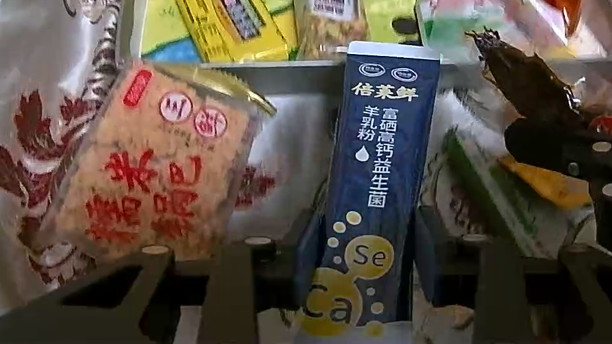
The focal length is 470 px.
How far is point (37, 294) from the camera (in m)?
0.158
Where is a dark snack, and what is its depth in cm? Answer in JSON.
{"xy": [516, 72], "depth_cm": 18.9}
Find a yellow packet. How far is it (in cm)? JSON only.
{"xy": [226, 8], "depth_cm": 28.7}
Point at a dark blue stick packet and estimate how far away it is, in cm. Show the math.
Location: (379, 167)
Edge pixels: (328, 184), (418, 199)
Apparent size = √((418 − 328)² + (199 − 184)²) = 91 px
Physical size ≈ 3.2 cm
Depth = focal length × physical size ÷ apparent size = 470 × 3.2 ÷ 91 = 16.5 cm
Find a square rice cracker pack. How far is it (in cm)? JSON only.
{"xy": [159, 167], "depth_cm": 20.0}
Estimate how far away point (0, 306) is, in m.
0.132
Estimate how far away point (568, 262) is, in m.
0.089
